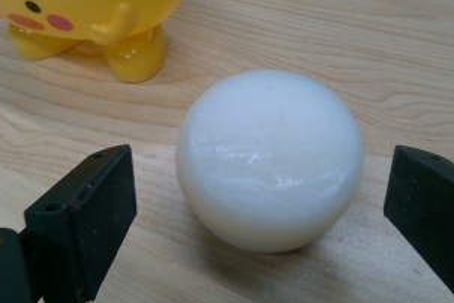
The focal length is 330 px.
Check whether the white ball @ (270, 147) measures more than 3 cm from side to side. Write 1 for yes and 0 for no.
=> 1
